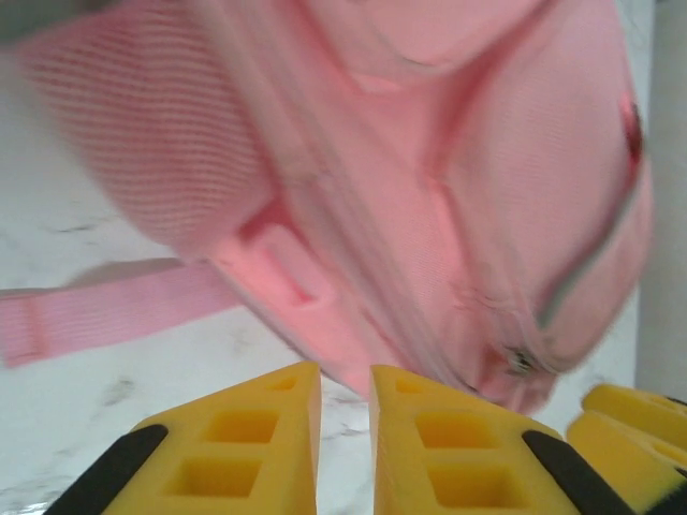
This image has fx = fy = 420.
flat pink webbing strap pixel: <108, 311>
